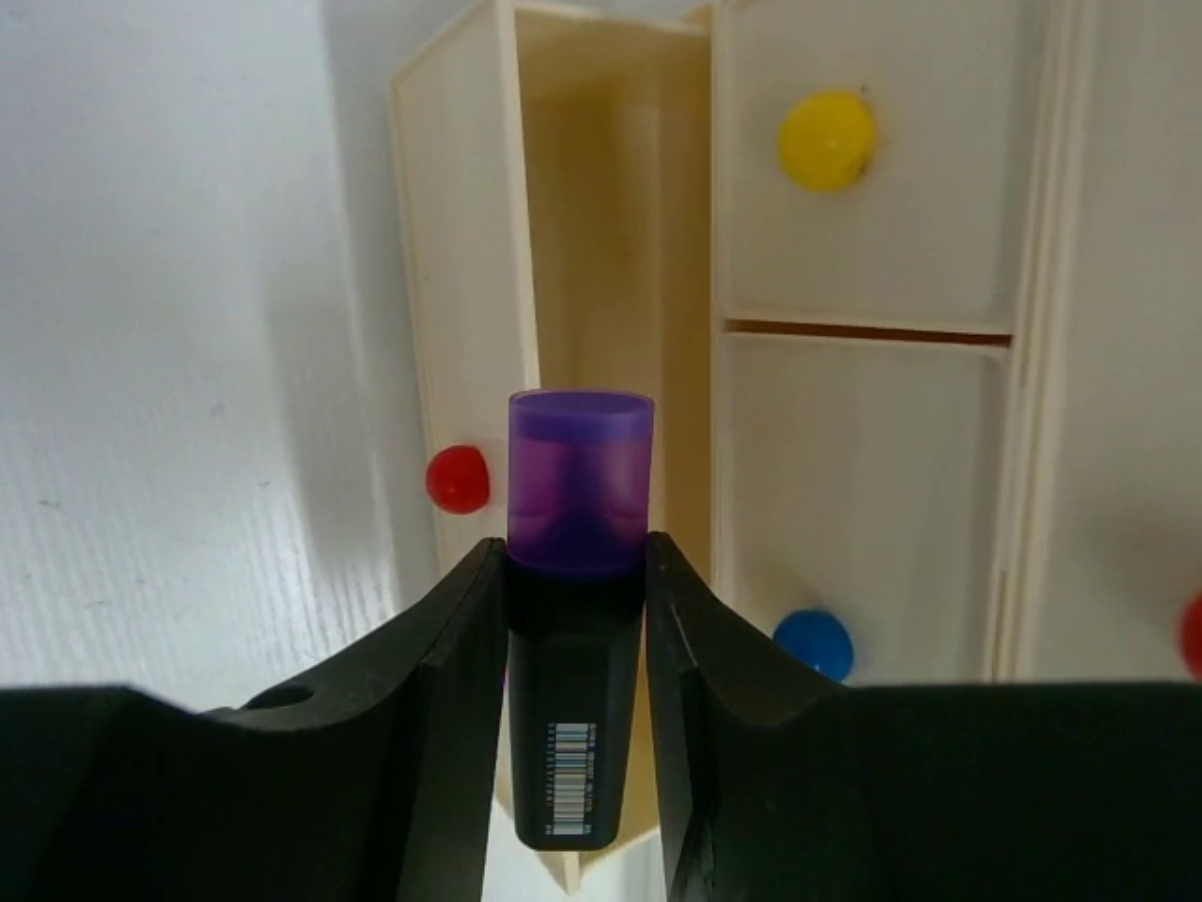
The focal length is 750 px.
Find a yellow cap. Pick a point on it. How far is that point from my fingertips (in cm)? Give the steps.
Where the fingertips would meet: pixel (578, 552), depth ≈ 14.9 cm
Yellow cap: pixel (829, 132), depth ≈ 14.4 cm
Forward = object depth − fingertip depth = 14.4 − 14.9 = -0.5 cm
Right of the fingertips ≈ 4.9 cm
Down from the fingertips ≈ -8.2 cm
Straight-line distance = √(forward² + right² + down²) = √((-0.5)² + 4.9² + (-8.2)²) = 9.6 cm
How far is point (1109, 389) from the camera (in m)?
0.115
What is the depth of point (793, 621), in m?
0.176
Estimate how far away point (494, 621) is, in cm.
11.1
